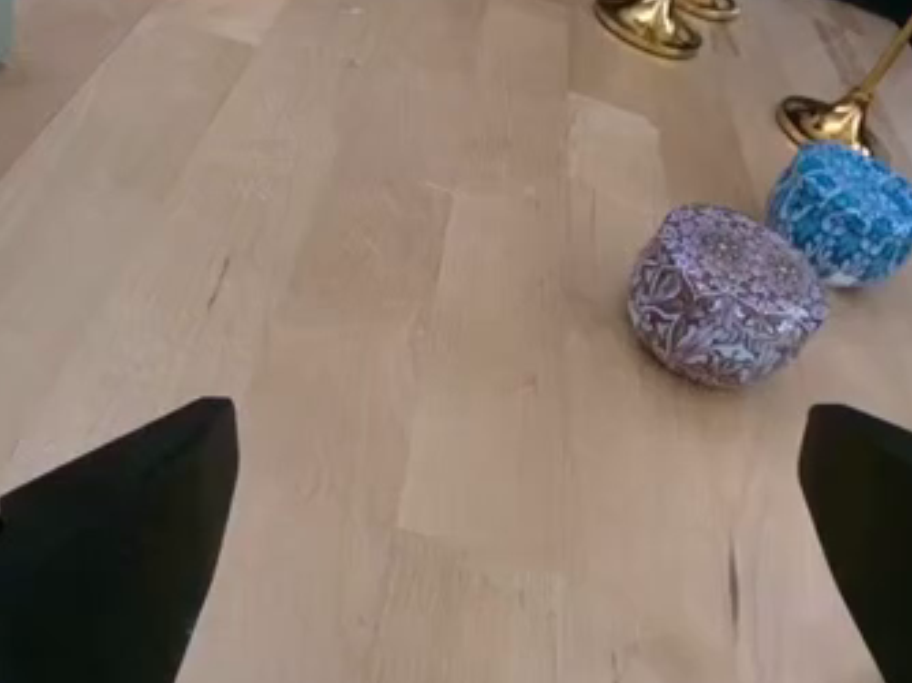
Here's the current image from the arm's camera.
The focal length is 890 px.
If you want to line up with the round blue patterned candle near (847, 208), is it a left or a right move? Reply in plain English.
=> To center on the round blue patterned candle near (847, 208), the arm must translate right.
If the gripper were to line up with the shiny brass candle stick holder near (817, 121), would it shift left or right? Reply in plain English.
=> From the hand's current position, the shiny brass candle stick holder near (817, 121) is to the right.
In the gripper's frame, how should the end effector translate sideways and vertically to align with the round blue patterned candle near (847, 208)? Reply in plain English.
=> To center the round blue patterned candle near (847, 208) on the tool axis, the gripper moves 0.161 m right and 0.040 m down.
